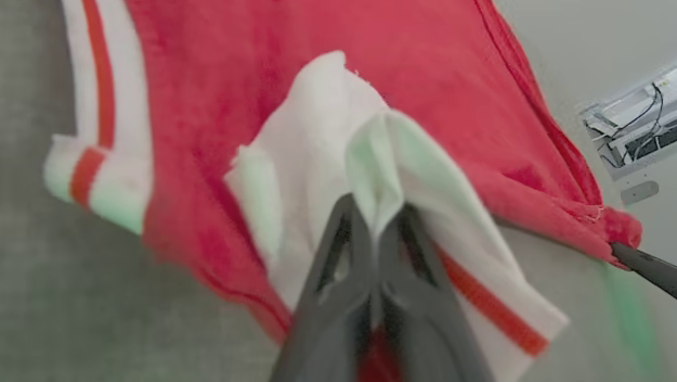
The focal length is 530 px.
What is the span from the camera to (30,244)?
0.428 feet

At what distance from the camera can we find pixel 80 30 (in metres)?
0.154

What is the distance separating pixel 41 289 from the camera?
12.9cm

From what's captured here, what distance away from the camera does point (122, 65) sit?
6.16 inches

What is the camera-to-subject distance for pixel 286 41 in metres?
0.217

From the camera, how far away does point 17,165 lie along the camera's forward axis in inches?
5.29

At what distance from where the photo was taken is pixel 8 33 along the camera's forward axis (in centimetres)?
14.5

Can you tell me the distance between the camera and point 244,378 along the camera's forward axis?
0.154 metres

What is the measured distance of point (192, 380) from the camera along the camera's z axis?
0.145 m

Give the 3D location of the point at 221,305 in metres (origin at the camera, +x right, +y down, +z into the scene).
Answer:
(-0.032, 0.031, 0.157)
